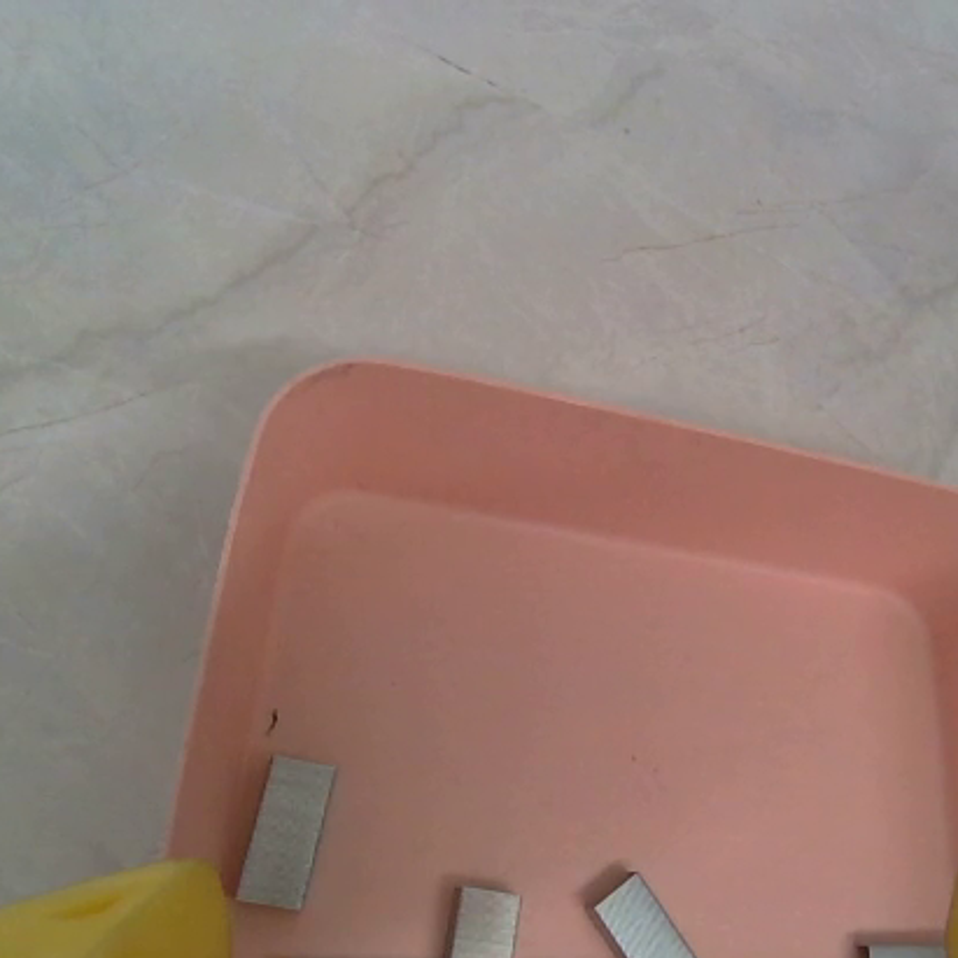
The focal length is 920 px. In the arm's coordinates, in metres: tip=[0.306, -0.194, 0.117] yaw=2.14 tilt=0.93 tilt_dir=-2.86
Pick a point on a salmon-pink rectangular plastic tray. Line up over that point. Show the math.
Salmon-pink rectangular plastic tray: pixel (644, 455)
Spot straight below the gripper: (411, 942)
Error right in the image ≈ 0.037 m
Error up in the image ≈ 0.094 m
Image right, in the arm's axes = (cos(yaw), sin(yaw)) = (cos(2.14), sin(2.14)) = (-0.539, 0.842)
Image up, in the arm's axes = (-sin(yaw), cos(yaw)) = (-0.842, -0.539)
Move = error right × image right + error up × image up = 0.037 × (-0.539, 0.842) + 0.094 × (-0.842, -0.539) = (-0.099, -0.020) m
Target = tip + move = (0.306, -0.194) + (-0.099, -0.020) = (0.207, -0.214) m
Length of the move = √((-0.099)² + (-0.020)²) = 0.101 m
Lined up to begin with (within 0.02 m)? 0.101 ≥ 0.02, so no
